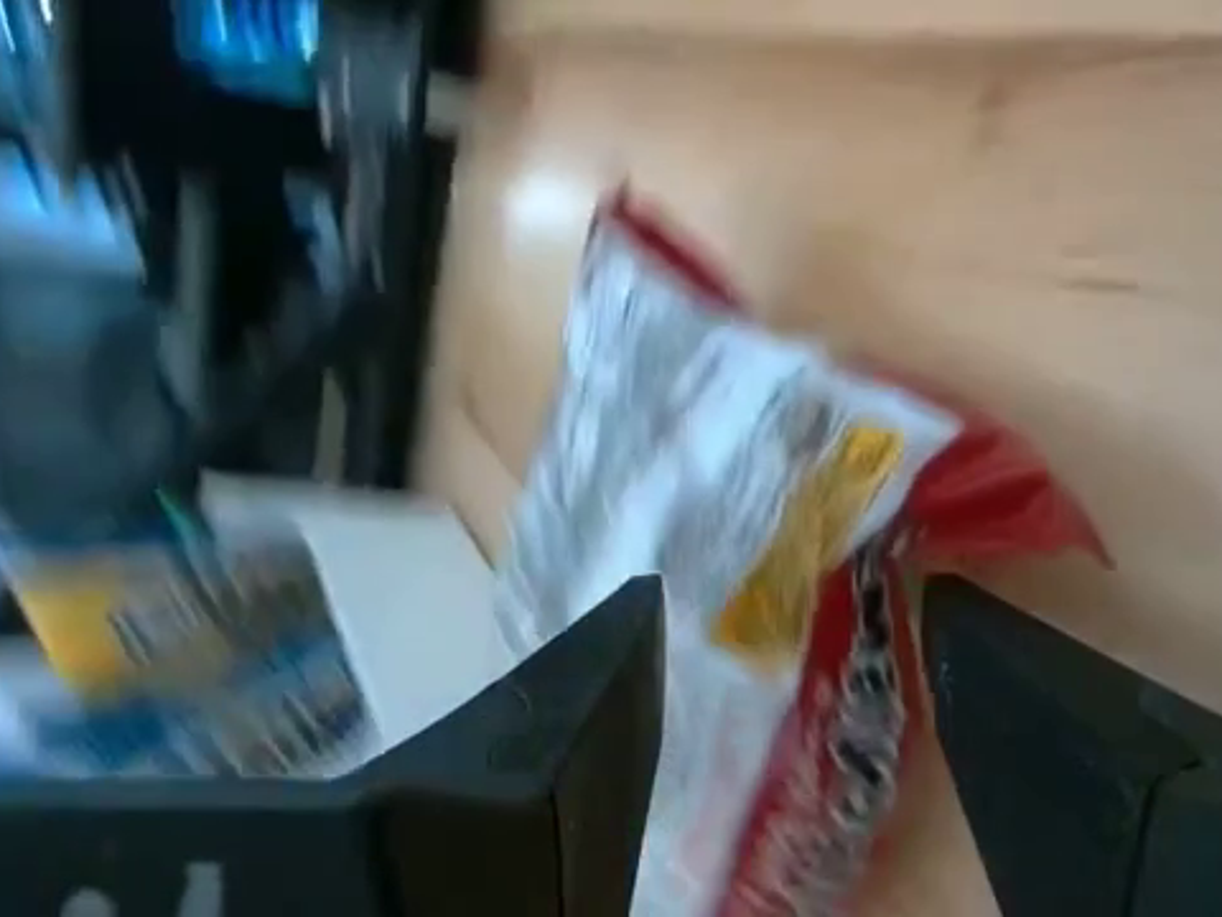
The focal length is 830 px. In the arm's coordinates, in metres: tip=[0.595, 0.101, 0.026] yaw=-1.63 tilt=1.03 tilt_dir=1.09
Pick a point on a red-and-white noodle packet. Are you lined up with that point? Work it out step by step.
Red-and-white noodle packet: pixel (749, 472)
Where the gripper would land, going straight down: (819, 603)
Error right in the image ≈ -0.013 m
Error up in the image ≈ 0.017 m
Image right, in the arm's axes = (cos(yaw), sin(yaw)) = (cos(-1.63), sin(-1.63)) = (-0.059, -0.998)
Image up, in the arm's axes = (-sin(yaw), cos(yaw)) = (0.998, -0.059)
Move = error right * image right + error up * image up = -0.013 * (-0.059, -0.998) + 0.017 * (0.998, -0.059) = (0.018, 0.012) m
New position = tip + move = (0.595, 0.101) + (0.018, 0.012) = (0.613, 0.113) m
Distance to move = sqrt(0.018^2 + 0.012^2) = 0.022 m
Lined up (within 0.02 m)? 0.022 >= 0.02, so no
